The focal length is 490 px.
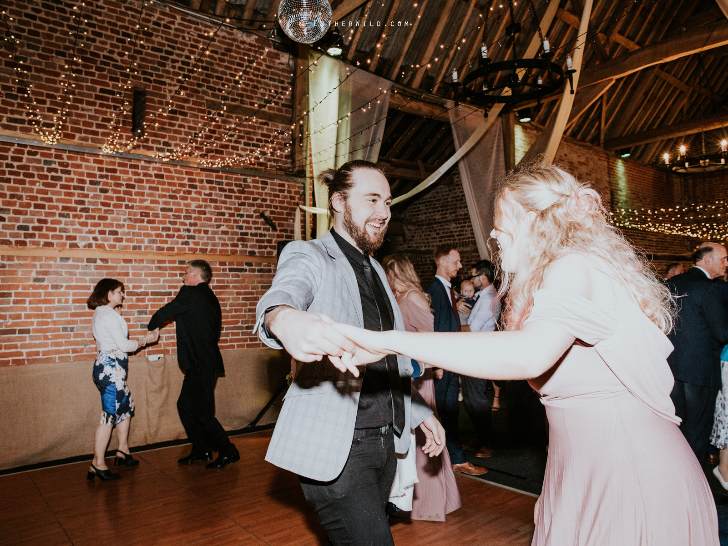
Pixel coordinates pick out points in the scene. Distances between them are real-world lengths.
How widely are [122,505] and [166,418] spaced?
1669 millimetres

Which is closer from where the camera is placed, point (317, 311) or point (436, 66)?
point (317, 311)

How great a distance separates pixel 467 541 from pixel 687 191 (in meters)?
13.3

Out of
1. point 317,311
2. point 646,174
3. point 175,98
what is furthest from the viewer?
point 646,174

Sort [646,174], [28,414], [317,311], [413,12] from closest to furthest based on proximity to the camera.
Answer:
[317,311] < [28,414] < [413,12] < [646,174]

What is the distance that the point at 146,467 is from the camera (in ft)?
14.5

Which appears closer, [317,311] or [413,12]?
[317,311]

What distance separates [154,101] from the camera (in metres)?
5.20

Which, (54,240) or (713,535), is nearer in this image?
(713,535)

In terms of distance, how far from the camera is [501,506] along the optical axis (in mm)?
3376

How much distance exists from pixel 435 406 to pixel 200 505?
74.0 inches

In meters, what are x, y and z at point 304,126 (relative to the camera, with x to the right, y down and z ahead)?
(-0.73, -1.79, 5.96)

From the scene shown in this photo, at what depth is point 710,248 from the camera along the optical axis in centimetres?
350

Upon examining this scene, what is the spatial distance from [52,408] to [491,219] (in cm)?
556

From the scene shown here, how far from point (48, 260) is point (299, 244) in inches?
162

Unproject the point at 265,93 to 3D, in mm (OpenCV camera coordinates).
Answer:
(-1184, -2167, 5872)

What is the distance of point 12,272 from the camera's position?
175 inches

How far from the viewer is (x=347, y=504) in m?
1.40

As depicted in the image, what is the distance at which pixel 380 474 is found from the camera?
159 cm

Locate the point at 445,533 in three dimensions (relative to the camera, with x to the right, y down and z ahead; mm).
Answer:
(500, 1601, 2994)

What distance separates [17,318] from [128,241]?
1189 millimetres

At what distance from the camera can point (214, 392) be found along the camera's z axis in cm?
530

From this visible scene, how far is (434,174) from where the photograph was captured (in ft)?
18.8
